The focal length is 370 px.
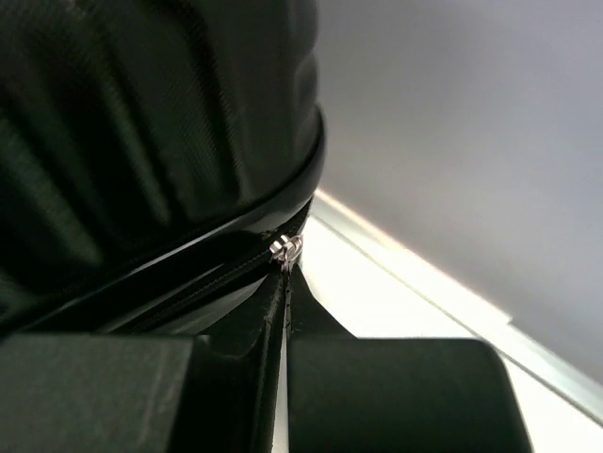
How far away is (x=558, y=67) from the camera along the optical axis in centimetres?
15.7

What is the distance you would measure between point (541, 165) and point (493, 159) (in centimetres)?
2.4

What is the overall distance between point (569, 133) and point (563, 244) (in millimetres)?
67

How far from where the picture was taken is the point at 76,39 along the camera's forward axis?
0.067 meters

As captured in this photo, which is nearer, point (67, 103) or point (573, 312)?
point (67, 103)

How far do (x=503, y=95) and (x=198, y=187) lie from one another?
0.160m

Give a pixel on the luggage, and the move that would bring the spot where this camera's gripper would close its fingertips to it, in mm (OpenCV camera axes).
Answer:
[141, 123], offset (-30, -41, -67)

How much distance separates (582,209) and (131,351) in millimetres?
221

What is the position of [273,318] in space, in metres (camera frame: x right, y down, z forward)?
(-0.007, 0.022, 0.093)

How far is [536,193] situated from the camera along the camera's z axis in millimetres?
198

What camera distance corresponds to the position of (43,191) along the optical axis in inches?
3.12

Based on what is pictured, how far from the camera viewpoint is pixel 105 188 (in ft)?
0.284

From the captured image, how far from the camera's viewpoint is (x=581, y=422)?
0.663 ft

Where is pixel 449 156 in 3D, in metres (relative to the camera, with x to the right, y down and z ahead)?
(0.091, -0.046, 0.225)

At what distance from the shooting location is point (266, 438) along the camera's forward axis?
0.250 ft

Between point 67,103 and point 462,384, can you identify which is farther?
point 67,103

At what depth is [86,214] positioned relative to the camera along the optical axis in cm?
8.8
